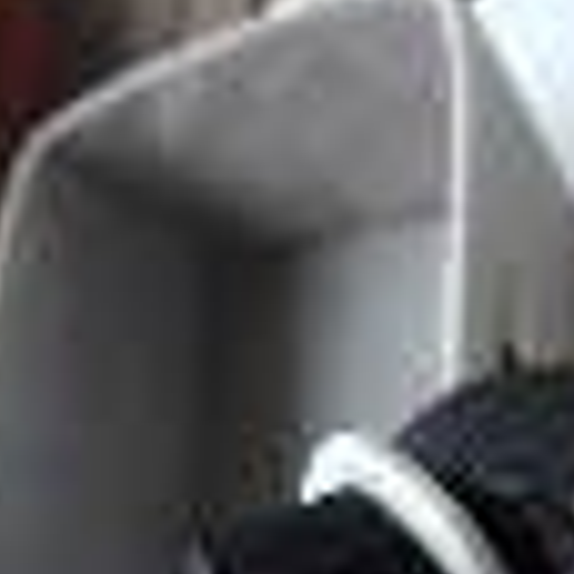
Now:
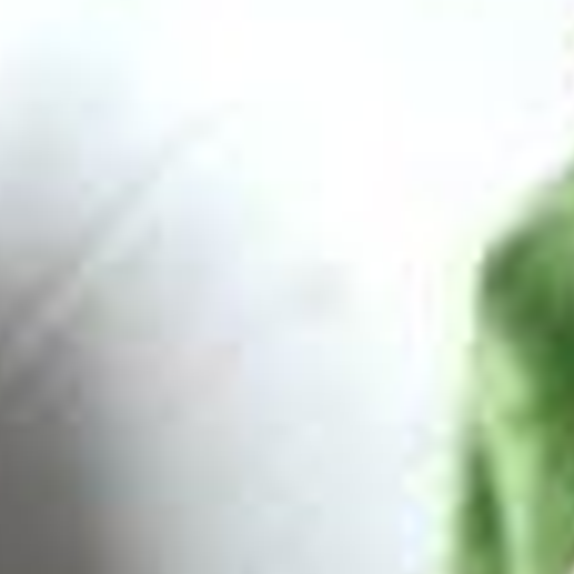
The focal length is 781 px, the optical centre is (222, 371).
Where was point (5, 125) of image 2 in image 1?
out of view
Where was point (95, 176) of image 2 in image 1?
out of view
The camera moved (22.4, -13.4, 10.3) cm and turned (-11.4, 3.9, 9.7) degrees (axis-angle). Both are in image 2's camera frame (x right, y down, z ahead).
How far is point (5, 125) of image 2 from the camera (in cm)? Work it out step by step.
Same point in image 1: out of view, so can't triangulate
Depth by eye: about 20.7 cm
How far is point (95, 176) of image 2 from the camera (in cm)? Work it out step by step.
Same point in image 1: out of view, so can't triangulate
Depth by eye: about 18.7 cm
